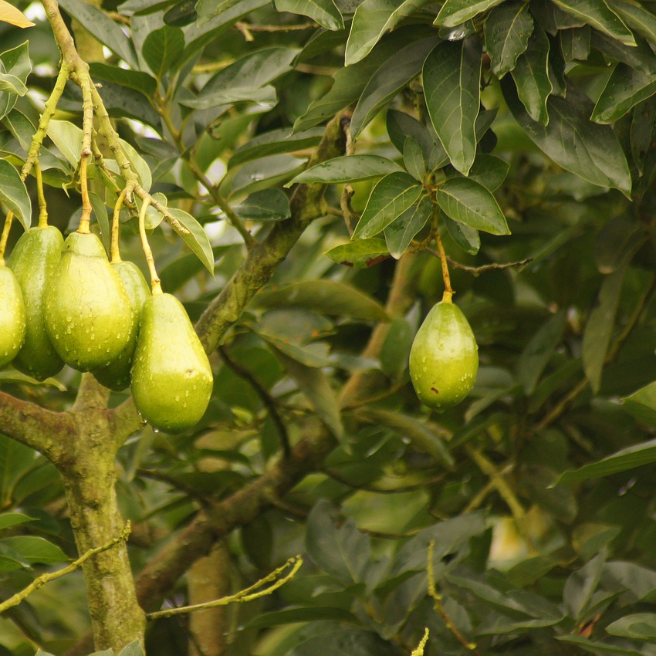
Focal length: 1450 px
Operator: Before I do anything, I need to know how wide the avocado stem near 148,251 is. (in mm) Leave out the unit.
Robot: 7
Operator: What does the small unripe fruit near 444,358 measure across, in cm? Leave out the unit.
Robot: 5.2
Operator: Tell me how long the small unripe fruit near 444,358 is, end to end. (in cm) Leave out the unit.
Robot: 8.5
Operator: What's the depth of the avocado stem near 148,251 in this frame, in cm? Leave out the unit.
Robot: 97.8
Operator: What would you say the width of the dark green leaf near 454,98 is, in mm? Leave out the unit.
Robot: 40
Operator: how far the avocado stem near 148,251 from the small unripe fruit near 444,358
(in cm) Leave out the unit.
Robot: 27.7
